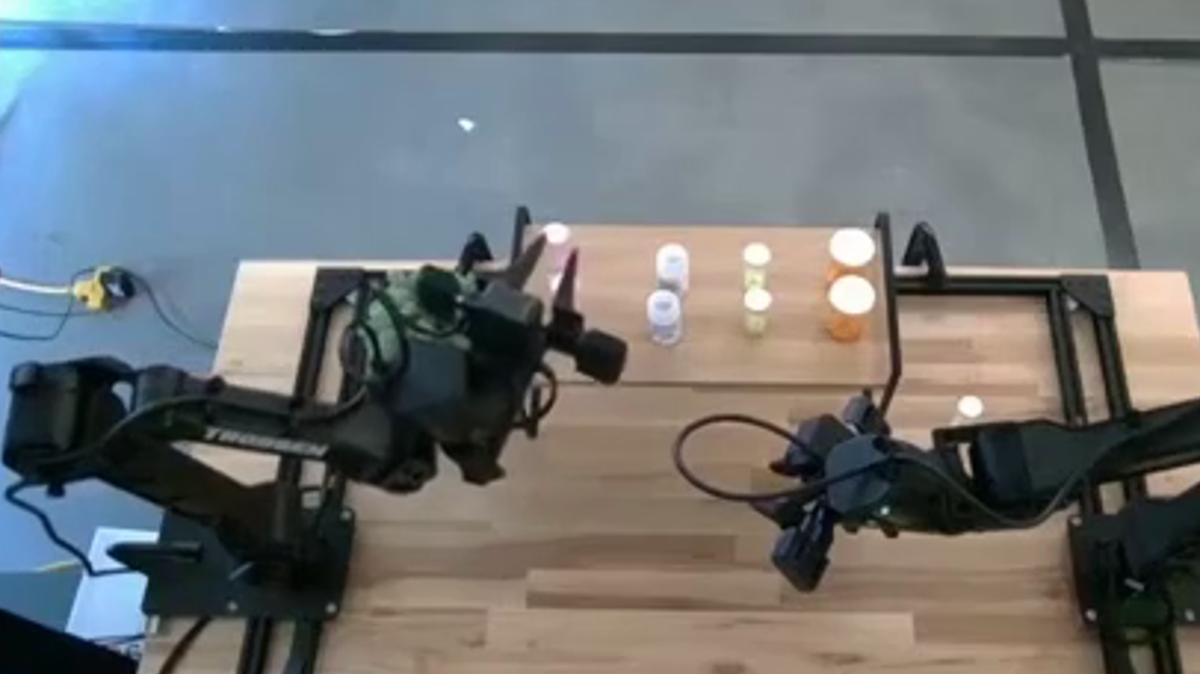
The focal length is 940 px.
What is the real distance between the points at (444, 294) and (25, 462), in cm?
32.9
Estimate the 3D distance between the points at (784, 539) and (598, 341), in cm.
23.0
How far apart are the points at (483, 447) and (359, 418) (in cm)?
10.3
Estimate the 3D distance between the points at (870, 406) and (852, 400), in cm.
1.7
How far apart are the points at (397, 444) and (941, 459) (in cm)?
43.8
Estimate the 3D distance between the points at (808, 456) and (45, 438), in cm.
56.5
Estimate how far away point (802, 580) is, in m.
0.796
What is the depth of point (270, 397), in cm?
73.5
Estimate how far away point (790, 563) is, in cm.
78.2
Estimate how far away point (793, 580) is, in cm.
80.4
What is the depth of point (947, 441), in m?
0.736
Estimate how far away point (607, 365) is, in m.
0.805
